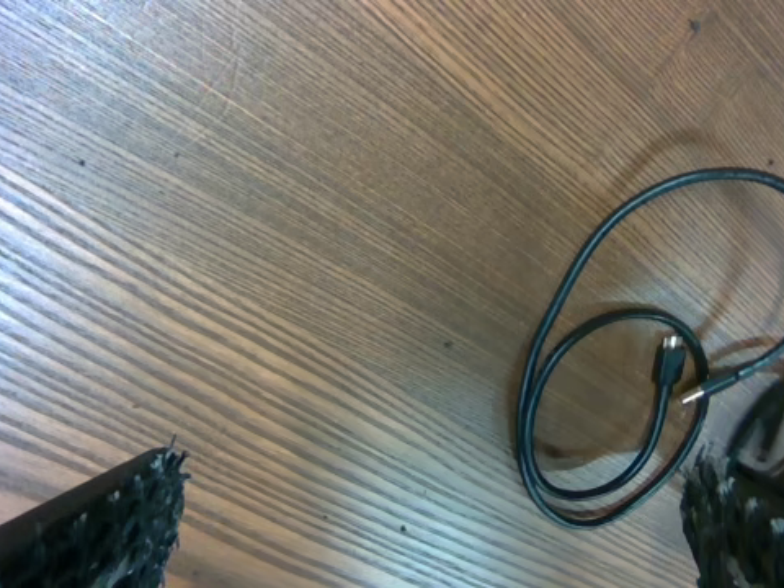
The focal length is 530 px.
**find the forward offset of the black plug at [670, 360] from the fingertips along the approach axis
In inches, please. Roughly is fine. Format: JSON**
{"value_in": 7}

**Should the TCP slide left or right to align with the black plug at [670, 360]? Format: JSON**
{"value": "right"}

